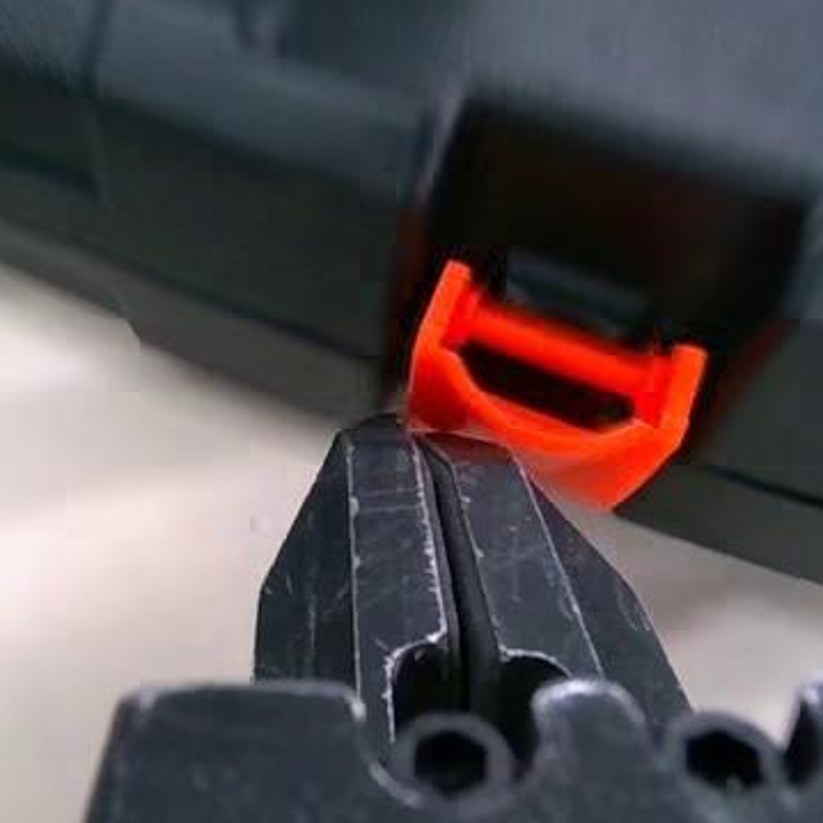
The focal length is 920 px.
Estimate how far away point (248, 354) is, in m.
0.124
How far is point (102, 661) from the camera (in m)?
0.121
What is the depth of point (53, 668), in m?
0.120
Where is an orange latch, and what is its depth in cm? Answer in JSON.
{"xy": [601, 464], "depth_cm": 9.2}
